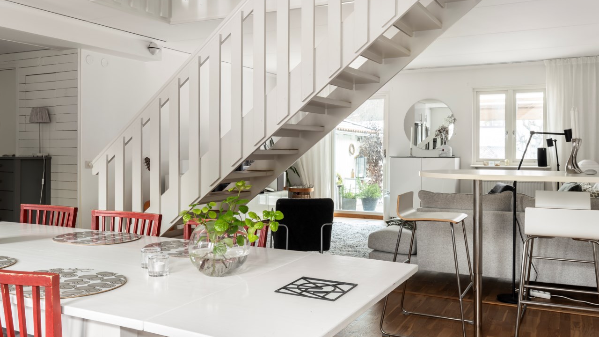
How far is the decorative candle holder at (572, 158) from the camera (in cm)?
298.0
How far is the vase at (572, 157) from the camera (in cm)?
298.0
